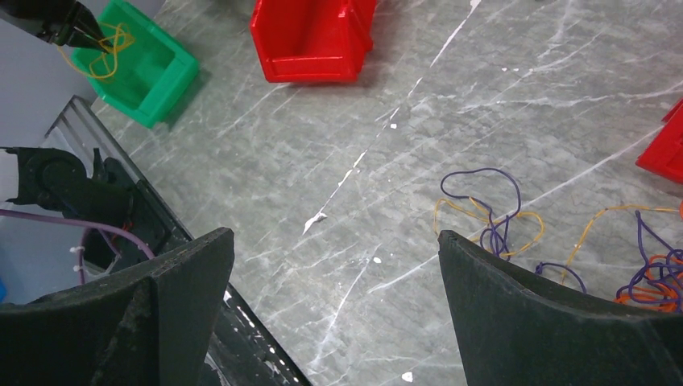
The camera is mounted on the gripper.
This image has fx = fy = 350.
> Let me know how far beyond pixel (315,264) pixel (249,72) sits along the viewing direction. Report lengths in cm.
Pixel (249,72) is 11.2 centimeters farther back.
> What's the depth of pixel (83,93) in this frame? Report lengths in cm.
About 64.8 centimeters.
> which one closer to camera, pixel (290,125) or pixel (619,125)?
Should be pixel (619,125).
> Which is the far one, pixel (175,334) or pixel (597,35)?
Pixel (597,35) is further away.
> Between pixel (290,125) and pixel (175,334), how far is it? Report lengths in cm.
35.3 centimeters or so.
